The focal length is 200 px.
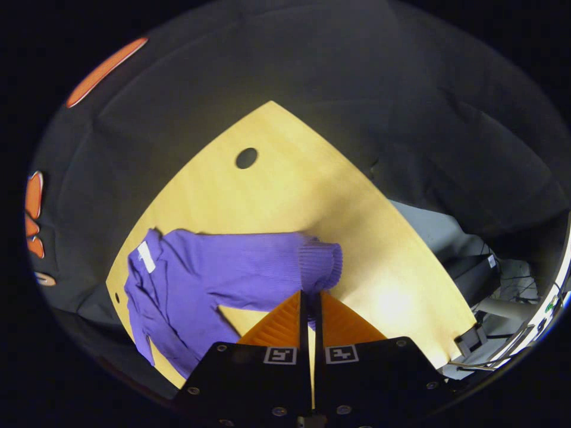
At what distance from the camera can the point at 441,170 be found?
1.785 ft

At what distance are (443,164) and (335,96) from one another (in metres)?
0.485

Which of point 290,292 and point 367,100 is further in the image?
point 367,100

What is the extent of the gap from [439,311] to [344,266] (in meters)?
0.177

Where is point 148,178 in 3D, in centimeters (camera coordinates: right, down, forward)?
(-34.0, -10.0, 37.5)

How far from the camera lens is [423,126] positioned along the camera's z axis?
16.52 inches

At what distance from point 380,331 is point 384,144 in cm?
72.7

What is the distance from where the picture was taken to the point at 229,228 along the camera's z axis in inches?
13.17

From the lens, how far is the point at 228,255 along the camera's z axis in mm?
319

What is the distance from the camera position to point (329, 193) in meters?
0.287

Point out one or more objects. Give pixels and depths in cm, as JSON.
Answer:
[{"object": "sleeve", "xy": [254, 270], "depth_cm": 29.5}, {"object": "table", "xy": [338, 195], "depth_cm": 28.1}]

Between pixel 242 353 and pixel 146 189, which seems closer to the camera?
pixel 242 353

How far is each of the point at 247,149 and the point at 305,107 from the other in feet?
0.700

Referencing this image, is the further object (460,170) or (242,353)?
(460,170)

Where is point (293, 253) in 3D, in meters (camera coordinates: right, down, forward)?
(0.011, 0.067, 0.279)

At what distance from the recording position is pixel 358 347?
0.196 feet

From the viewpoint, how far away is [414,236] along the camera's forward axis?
22.2 centimetres

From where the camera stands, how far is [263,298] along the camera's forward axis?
27.5cm
